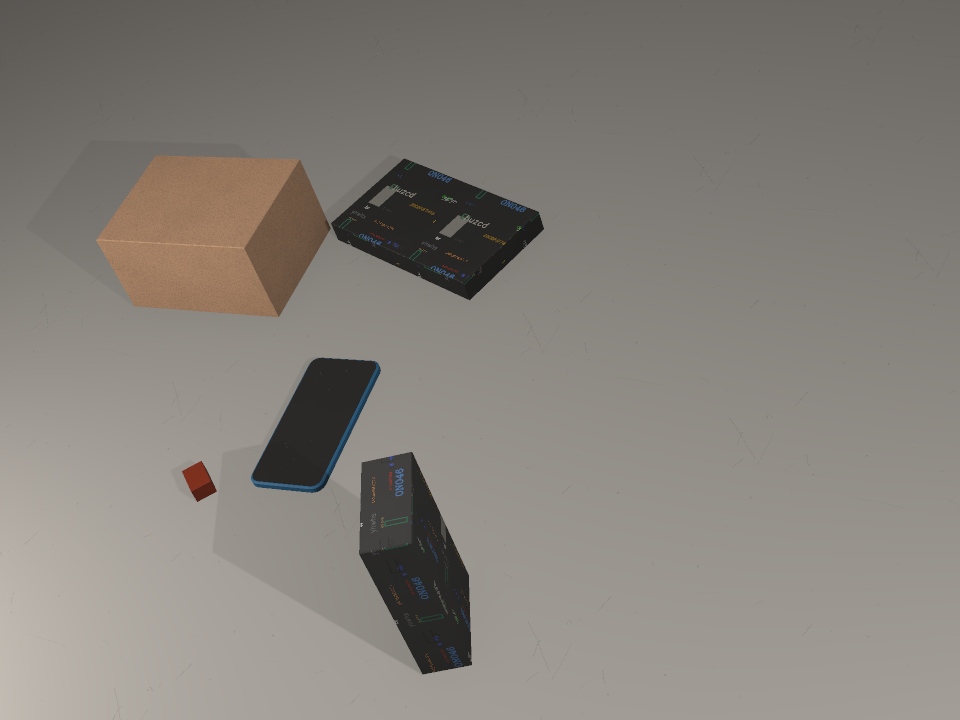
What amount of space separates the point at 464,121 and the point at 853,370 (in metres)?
0.581

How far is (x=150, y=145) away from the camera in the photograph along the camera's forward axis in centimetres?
192.7

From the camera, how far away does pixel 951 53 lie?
1.647 meters

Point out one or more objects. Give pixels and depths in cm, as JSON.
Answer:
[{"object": "box", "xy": [438, 227], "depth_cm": 163.8}]

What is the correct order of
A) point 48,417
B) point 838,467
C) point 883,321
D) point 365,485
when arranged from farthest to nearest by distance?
1. point 48,417
2. point 883,321
3. point 838,467
4. point 365,485

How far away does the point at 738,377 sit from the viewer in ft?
4.675

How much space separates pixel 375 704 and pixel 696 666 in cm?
25.2

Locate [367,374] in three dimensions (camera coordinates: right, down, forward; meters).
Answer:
(-0.104, 0.013, 1.543)

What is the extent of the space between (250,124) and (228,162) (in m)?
0.222

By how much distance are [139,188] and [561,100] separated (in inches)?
17.81

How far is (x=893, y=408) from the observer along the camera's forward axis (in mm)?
1355

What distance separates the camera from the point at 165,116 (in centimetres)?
196.2

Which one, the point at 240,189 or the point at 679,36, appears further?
the point at 679,36

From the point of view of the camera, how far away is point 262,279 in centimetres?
161.6

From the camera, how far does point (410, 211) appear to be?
1.668 m

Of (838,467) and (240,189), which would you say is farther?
(240,189)

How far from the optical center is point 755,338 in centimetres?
145.1

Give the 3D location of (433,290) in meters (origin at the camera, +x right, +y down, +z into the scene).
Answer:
(-0.045, -0.067, 1.613)
